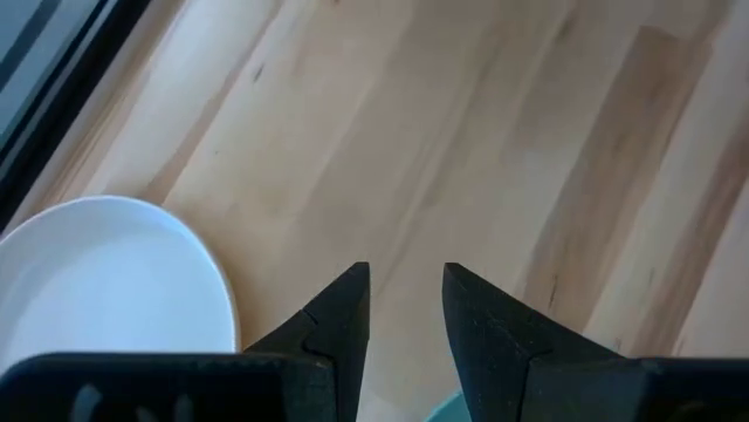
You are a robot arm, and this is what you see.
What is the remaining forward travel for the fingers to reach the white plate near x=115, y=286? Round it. approx. 0.12 metres
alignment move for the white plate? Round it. 0.18 metres to the left, 0.07 metres down
